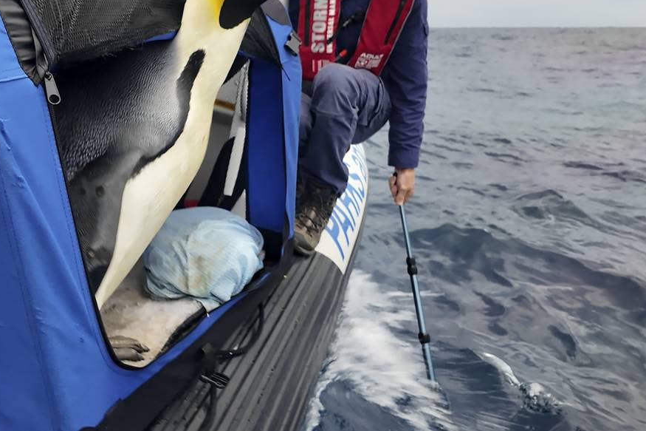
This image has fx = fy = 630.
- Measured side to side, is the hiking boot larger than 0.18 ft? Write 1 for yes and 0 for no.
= 1
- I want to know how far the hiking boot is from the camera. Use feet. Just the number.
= 6.7
